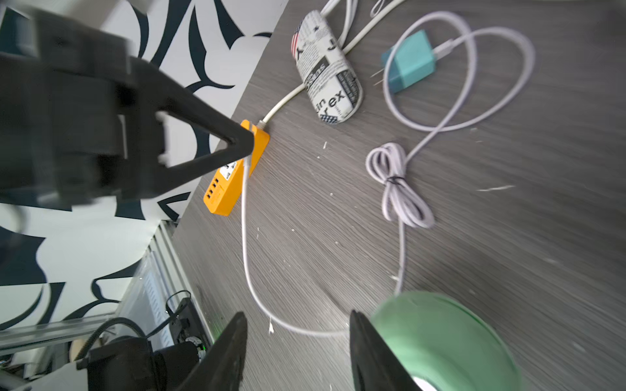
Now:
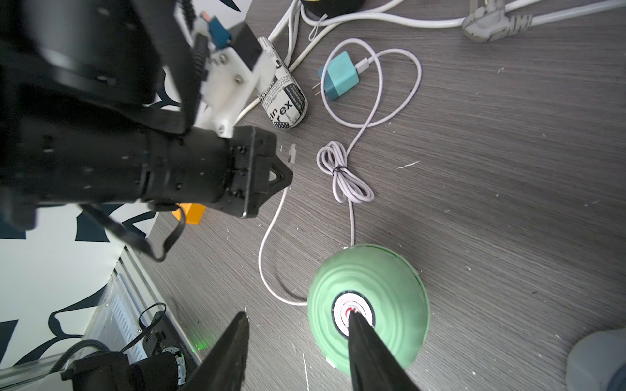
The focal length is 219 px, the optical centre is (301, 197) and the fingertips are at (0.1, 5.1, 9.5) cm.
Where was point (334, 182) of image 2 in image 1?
[386, 195]
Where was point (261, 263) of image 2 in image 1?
[291, 272]
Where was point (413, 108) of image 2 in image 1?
[512, 112]
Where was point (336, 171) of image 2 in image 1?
[390, 181]
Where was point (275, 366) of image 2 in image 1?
[297, 389]
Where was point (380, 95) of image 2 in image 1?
[466, 90]
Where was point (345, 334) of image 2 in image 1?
out of view
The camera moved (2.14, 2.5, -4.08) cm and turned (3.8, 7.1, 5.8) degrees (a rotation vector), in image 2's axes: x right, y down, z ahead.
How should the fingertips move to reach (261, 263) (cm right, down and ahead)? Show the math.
Match in image 1: (291, 272)
Lens distortion: small
With the camera's turn undone = (291, 272) rotated by (-3.8, -7.1, -5.8) degrees = (272, 292)
Parallax in y = 292 - 263 = 29 px
Pixels from centre = 292 - 197 = 95 px
Depth = (focal length × move down - pixels from centre × move ahead) / parallax = (219 × 2.5 - 95 × (-4.08)) / 29 = (547.5 - (-387.6)) / 29 = 935.1 / 29 = 32.2 cm
Right of the camera ≈ -5.8 cm
Down from the camera ≈ 9.0 cm
Offset = (right, down, depth) - fingertips = (-5.8, 9.0, 32.2) - (0.1, 5.1, 9.5) = (-5.9, 3.9, 22.7) cm
Would the fingertips close on that exact spot? no
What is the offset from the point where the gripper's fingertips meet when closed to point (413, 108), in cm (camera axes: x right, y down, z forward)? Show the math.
Match in image 1: (512, 112)
Lens distortion: small
With the camera's turn undone = (512, 112) rotated by (-3.8, -7.1, -5.8) degrees = (453, 119)
Parallax in x = 453 - 413 = 40 px
Pixels from centre = 453 - 301 = 152 px
Depth = (focal length × move right - pixels from centre × move ahead) / parallax = (219 × 2.14 - 152 × (-4.08)) / 40 = (468.66 - (-620.16)) / 40 = 1088.82 / 40 = 27.2 cm
Right of the camera ≈ 13.9 cm
Down from the camera ≈ -10.3 cm
Offset = (right, down, depth) - fingertips = (13.9, -10.3, 27.2) - (0.1, 5.1, 9.5) = (13.8, -15.4, 17.7) cm
Would the fingertips close on that exact spot? no
